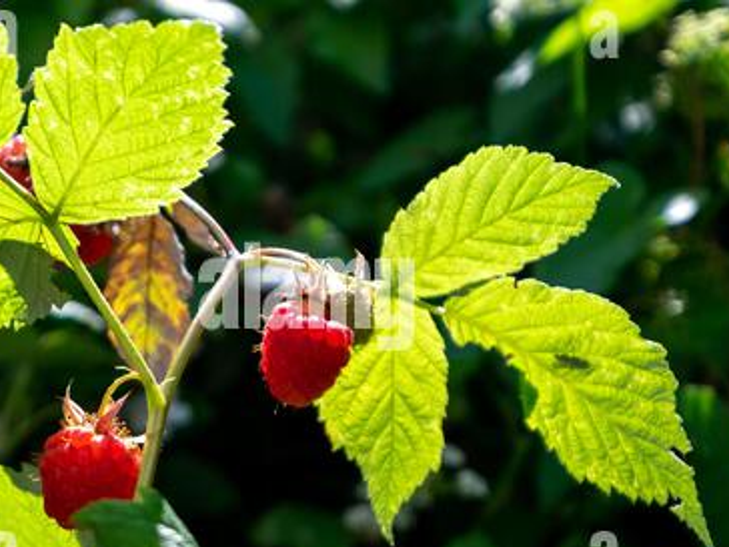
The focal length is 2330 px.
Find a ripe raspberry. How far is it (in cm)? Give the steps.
Pixel: (87, 461)
Opposite edges: (57, 519), (123, 399)
Apparent size = √((123 - 57)² + (519 - 399)²) = 137 px
Physical size ≈ 2.2 cm
Depth = focal length · physical size / apparent size = 2330 · 2.2 / 137 = 37.4 cm
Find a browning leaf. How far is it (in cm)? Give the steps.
Pixel: (151, 289)
Opposite edges: (143, 219), (161, 377)
Apparent size = √((161 - 143)² + (377 - 219)²) = 159 px
Physical size ≈ 3.0 cm
Depth = focal length · physical size / apparent size = 2330 · 3.0 / 159 = 44.0 cm
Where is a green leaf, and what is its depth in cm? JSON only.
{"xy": [589, 387], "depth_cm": 38.1}
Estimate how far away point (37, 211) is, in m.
0.378
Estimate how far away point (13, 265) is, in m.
0.386
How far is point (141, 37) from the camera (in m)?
0.360
